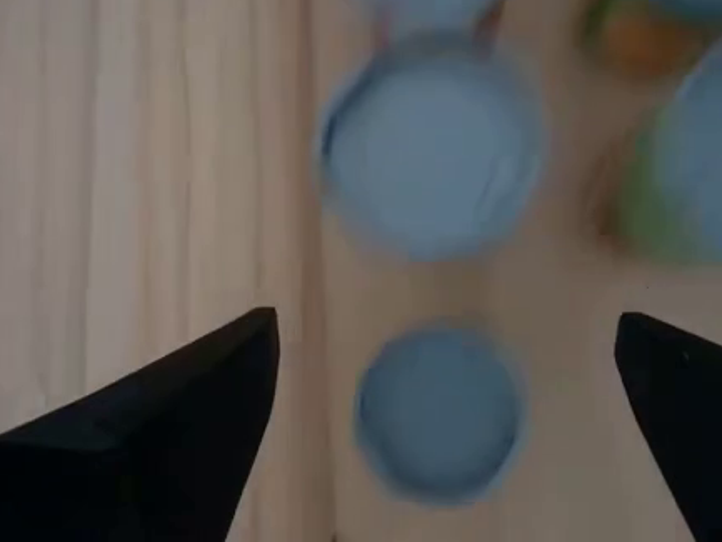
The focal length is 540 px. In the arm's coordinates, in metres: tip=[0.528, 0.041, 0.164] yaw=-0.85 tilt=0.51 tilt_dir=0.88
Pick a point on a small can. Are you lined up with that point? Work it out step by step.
Small can: at (442, 409)
Where the gripper would land: (462, 338)
Error right in the picture ≈ -0.008 m
Error up in the picture ≈ -0.025 m
Picture right, in the arm's axes = (cos(yaw), sin(yaw)) = (cos(-0.85), sin(-0.85)) = (0.660, -0.751)
Picture up, in the arm's axes = (-sin(yaw), cos(yaw)) = (0.751, 0.660)
Move = error right · picture right + error up · picture up = -0.008 · (0.660, -0.751) + (-0.025) · (0.751, 0.660) = (-0.024, -0.010) m
Target = tip + move = (0.528, 0.041) + (-0.024, -0.010) = (0.504, 0.031) m
Distance to move = √((-0.024)² + (-0.010)²) = 0.026 m
Lined up (within 0.02 m)? 0.026 ≥ 0.02, so no
